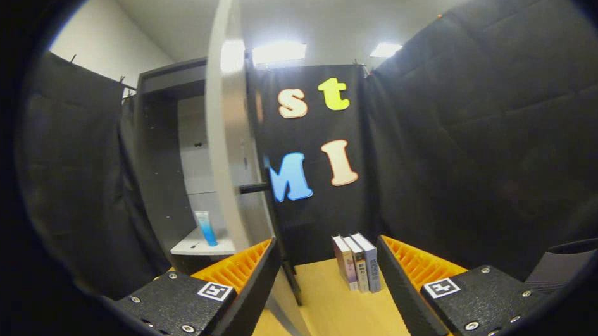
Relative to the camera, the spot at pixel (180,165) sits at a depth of 78.8 cm.
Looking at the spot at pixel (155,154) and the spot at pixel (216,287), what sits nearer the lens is the spot at pixel (216,287).
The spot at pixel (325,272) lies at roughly 79.0 cm from the camera.
